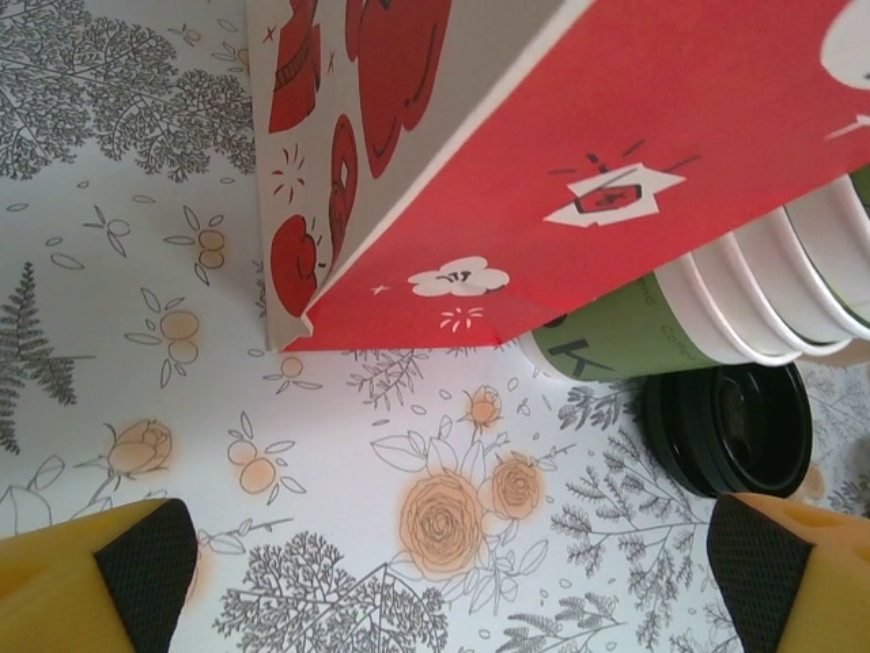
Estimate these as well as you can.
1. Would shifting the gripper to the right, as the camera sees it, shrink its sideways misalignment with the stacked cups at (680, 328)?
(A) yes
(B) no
A
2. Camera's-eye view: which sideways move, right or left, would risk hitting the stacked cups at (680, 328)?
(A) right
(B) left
A
